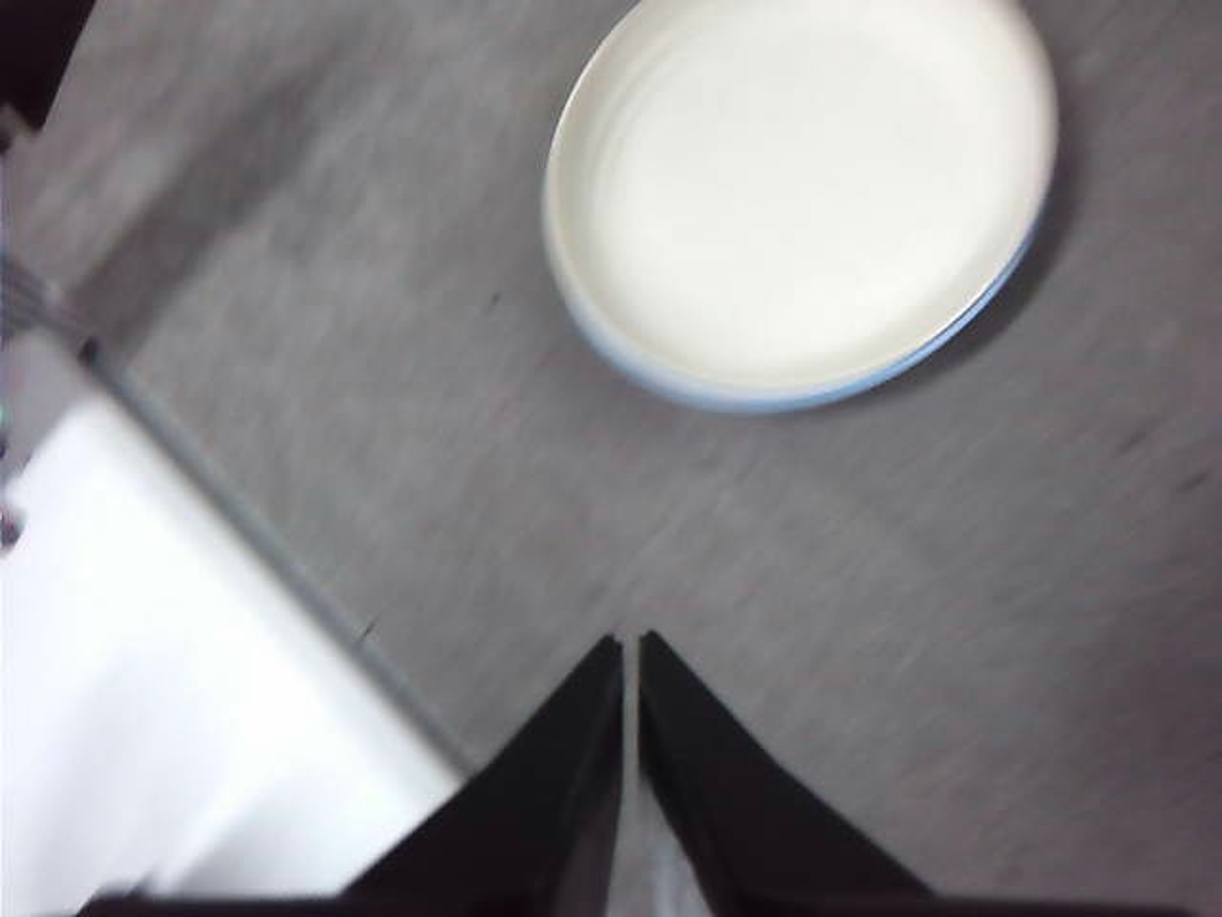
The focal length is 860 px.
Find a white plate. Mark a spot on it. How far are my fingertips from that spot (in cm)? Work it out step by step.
Where the fingertips would meet: at (633, 662), depth ≈ 12.3 cm
White plate: at (795, 186), depth ≈ 37.7 cm
Ahead = object depth − fingertip depth = 37.7 − 12.3 = 25.4 cm
Right of the fingertips ≈ 7.3 cm
Down from the fingertips ≈ -14.8 cm
Straight-line distance = √(ahead² + right² + down²) = √(25.4² + 7.3² + (-14.8)²) = 30.3 cm
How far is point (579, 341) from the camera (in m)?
0.40
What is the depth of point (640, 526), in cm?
35.9
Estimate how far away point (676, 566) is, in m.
0.35
